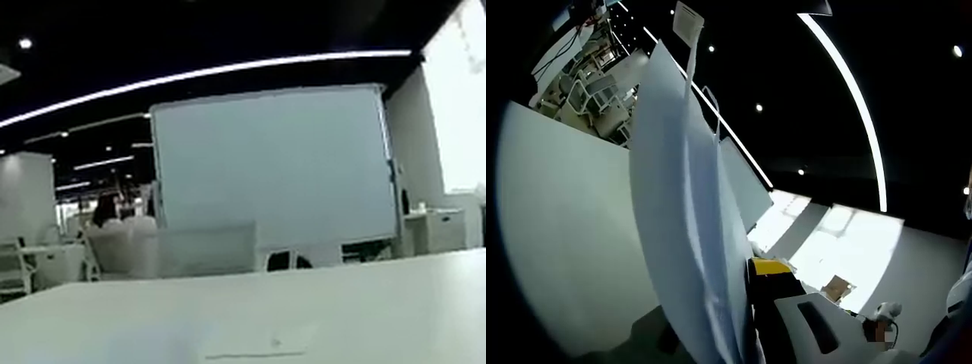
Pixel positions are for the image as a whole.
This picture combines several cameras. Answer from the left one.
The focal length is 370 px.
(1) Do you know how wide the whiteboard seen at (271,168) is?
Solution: 2.0 ft
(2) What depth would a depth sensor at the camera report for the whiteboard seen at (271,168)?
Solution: 4.3 ft
